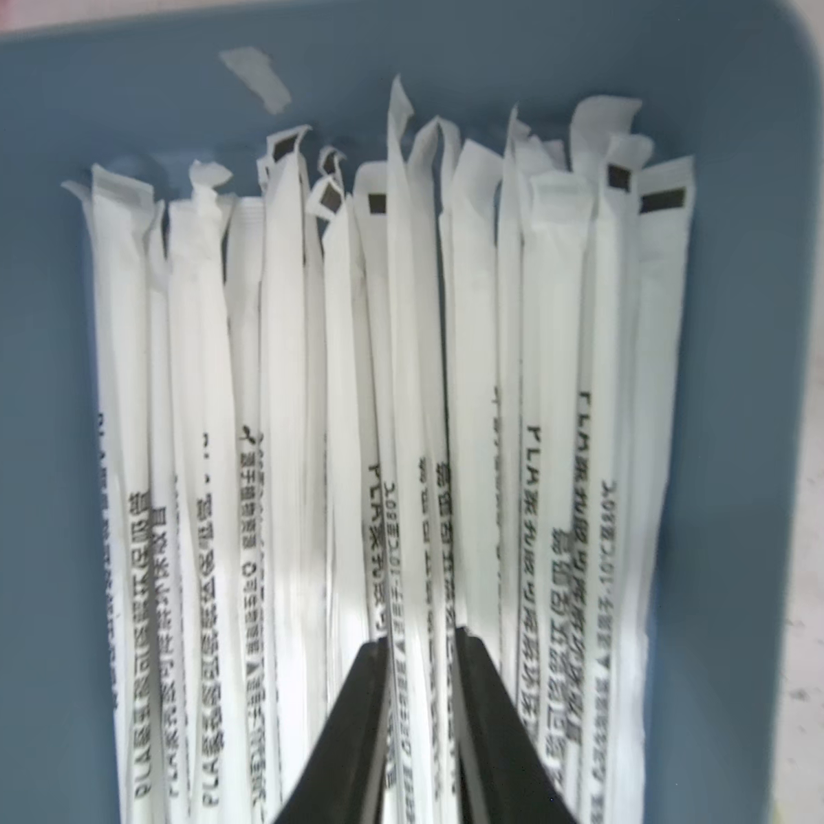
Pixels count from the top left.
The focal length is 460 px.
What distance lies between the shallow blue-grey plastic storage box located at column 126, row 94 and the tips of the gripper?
Close to 5.8 inches.
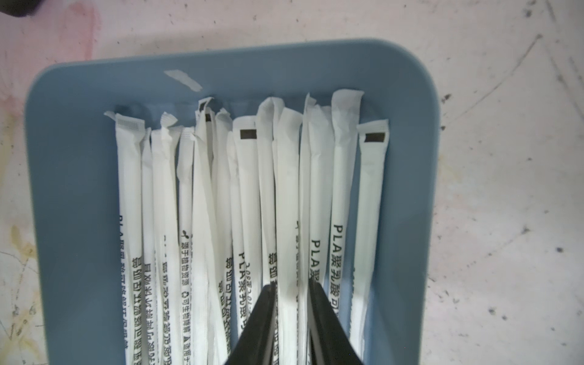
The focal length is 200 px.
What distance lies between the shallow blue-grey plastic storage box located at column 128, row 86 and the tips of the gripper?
Close to 5.3 inches.
